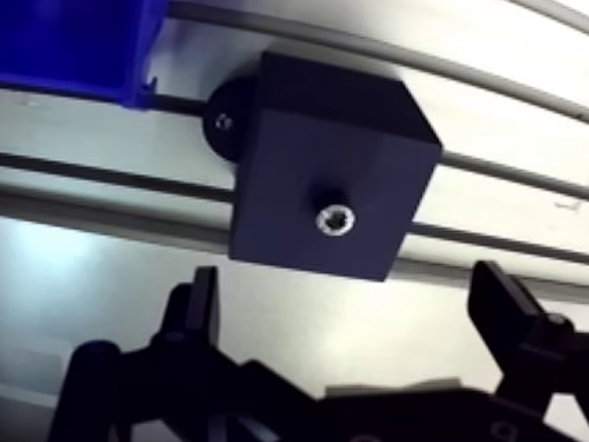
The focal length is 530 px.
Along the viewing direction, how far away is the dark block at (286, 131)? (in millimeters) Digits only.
199
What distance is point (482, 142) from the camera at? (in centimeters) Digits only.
28.5
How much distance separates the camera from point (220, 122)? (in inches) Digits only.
10.1
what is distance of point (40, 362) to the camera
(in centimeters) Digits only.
36.0
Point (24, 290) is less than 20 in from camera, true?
Yes
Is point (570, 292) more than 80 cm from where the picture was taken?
No
